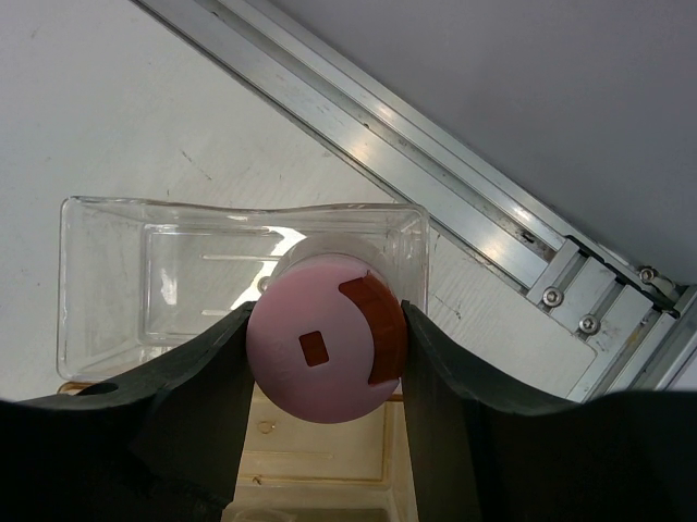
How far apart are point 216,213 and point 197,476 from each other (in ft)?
0.592

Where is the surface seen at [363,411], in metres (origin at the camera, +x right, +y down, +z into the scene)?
(0.004, 0.042, 0.124)

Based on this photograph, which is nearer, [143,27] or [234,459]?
[234,459]

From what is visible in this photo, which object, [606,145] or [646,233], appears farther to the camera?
[646,233]

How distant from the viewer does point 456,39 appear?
0.208 metres

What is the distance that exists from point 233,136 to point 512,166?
0.564ft

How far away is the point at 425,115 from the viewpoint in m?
0.274

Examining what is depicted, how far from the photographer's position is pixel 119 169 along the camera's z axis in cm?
24.8

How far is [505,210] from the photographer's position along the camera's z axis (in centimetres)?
27.1

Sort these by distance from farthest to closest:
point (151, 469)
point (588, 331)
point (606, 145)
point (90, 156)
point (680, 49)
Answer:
point (588, 331)
point (90, 156)
point (606, 145)
point (680, 49)
point (151, 469)

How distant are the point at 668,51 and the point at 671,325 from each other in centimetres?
18.9

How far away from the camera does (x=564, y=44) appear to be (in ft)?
0.564

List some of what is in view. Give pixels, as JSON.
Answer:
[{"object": "clear plastic bin", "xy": [110, 273]}]

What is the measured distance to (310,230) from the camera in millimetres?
243

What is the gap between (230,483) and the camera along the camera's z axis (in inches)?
4.48

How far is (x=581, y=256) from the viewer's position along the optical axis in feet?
0.889

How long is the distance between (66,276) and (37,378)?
6.2 centimetres

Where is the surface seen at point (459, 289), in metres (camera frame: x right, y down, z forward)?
(0.065, 0.013, 0.250)
